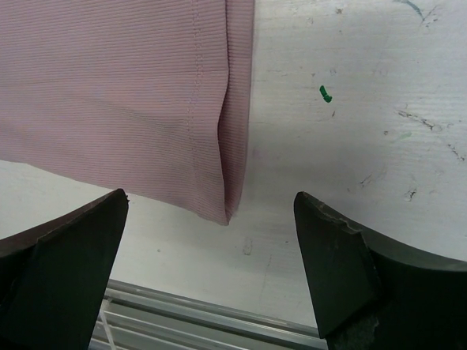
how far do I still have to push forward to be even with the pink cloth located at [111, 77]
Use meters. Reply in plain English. In the pointing direction, the distance still to close between the jaws and the pink cloth located at [111, 77] is 0.068 m.
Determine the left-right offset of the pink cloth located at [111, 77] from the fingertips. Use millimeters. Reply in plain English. The lateral shift required before the jaws line up with the pink cloth located at [111, 77] is 58 mm to the left.
